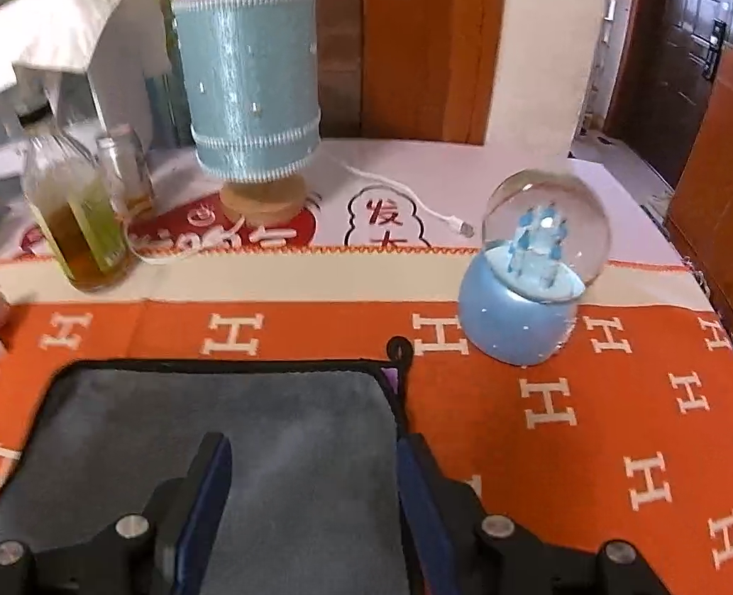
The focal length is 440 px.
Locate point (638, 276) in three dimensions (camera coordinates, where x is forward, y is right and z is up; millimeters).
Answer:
(440, 322, 30)

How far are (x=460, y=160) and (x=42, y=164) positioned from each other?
1.698 feet

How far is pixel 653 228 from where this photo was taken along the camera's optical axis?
51.9cm

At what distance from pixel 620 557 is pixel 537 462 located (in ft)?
0.80

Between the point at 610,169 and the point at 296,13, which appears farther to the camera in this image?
the point at 610,169

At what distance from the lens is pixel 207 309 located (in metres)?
0.37

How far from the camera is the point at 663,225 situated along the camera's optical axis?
183.8 cm

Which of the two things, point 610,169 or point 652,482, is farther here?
point 610,169

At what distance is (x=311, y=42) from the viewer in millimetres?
347

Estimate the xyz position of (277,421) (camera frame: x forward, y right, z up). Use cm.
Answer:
(28.7, -6.1, -8.6)

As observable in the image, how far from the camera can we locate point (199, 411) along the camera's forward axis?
11.33 inches

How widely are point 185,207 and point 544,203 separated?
40.0cm

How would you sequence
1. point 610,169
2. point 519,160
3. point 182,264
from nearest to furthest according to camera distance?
point 182,264 < point 519,160 < point 610,169

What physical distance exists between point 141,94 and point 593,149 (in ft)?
8.97

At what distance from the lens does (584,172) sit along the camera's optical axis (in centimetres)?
60.9

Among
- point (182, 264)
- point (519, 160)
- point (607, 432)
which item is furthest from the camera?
point (519, 160)

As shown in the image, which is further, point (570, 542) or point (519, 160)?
point (519, 160)

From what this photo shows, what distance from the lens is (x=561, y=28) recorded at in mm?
499

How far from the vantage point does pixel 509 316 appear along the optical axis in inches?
12.24

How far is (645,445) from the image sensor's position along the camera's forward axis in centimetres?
29.5

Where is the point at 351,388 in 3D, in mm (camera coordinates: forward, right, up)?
(307, -10, -66)

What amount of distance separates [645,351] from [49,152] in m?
0.57
